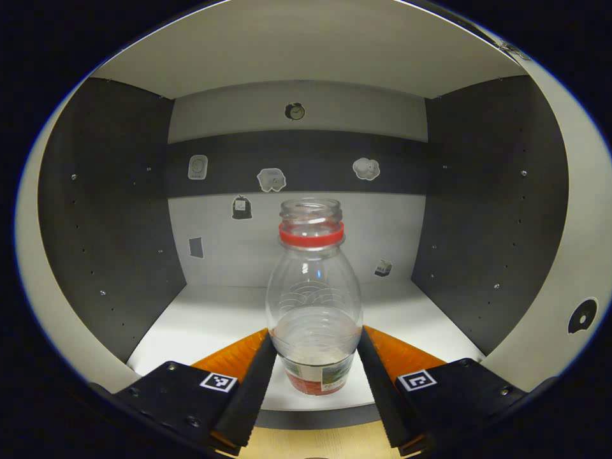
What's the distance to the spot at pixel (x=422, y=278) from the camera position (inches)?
About 13.6 inches.

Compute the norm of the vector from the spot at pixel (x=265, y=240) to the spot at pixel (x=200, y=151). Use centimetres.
About 22.1 centimetres.

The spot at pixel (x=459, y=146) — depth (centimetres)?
About 21.7 centimetres.

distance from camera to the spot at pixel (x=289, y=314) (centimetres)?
About 9.6 centimetres.

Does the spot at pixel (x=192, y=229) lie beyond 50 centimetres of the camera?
Nope.

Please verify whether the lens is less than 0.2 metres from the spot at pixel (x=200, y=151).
Nope.

